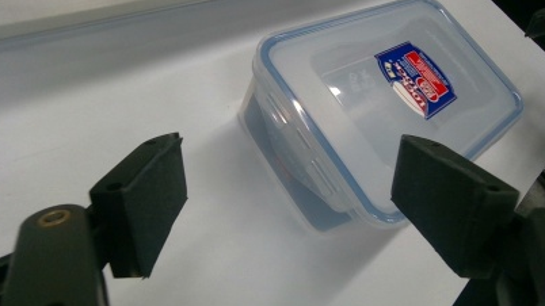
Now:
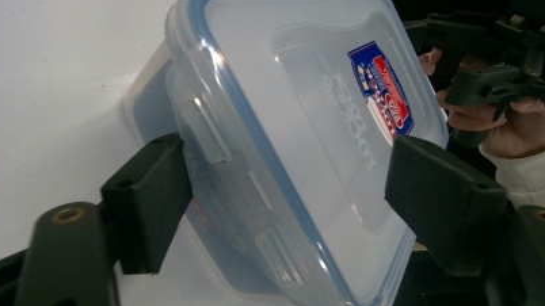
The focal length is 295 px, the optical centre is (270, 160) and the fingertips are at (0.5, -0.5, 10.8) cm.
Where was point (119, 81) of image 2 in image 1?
[237, 102]
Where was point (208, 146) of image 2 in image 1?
[279, 123]
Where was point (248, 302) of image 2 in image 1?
[327, 240]
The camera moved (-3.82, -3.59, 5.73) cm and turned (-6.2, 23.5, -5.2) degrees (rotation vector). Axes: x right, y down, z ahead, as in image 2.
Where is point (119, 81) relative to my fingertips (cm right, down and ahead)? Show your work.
Same point in image 1: (237, 102)
Lens distortion: small
Corrected for the turn = (237, 102) rotated by (6.2, -23.5, 5.2) degrees = (106, 47)
Shift in y = 47 − 81 = -34 px
Pixels from centre = 47 − 160 = -113 px
Depth = (focal length × move down − pixels from centre × move ahead) ÷ shift = (295 × (-3.59) − (-113) × 5.73) ÷ (-34) = (-1059.05 − (-647.49)) ÷ (-34) = -411.56 ÷ (-34) = 12.1 cm
Right of the camera = (x − centre x) × depth ÷ focal length = (119 − 270) × 12.1 ÷ 295 = -6.2 cm
Down from the camera = (y − centre y) × depth ÷ focal length = (81 − 160) × 12.1 ÷ 295 = -3.2 cm
From the fingertips = (right, down, depth) − fingertips = (-6.2, -3.2, 12.1) − (0.5, -0.5, 10.8) = (-6.7, -2.7, 1.3) cm
Between the fingers? no
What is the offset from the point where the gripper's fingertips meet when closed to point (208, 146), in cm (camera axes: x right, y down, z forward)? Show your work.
Same point in image 1: (279, 123)
Lens distortion: small
Corrected for the turn = (279, 123) rotated by (6.2, -23.5, 5.2) degrees = (157, 81)
Shift in y = 81 − 146 = -65 px
Pixels from centre = 81 − 160 = -79 px
Depth = (focal length × move down − pixels from centre × move ahead) ÷ shift = (295 × (-3.59) − (-79) × 5.73) ÷ (-65) = (-1059.05 − (-452.67)) ÷ (-65) = -606.38 ÷ (-65) = 9.3 cm
Right of the camera = (x − centre x) × depth ÷ focal length = (208 − 270) × 9.3 ÷ 295 = -2.0 cm
Down from the camera = (y − centre y) × depth ÷ focal length = (146 − 160) × 9.3 ÷ 295 = -0.4 cm
From the fingertips = (right, down, depth) − fingertips = (-2.0, -0.4, 9.3) − (0.5, -0.5, 10.8) = (-2.5, 0.1, -1.5) cm
Between the fingers? maybe
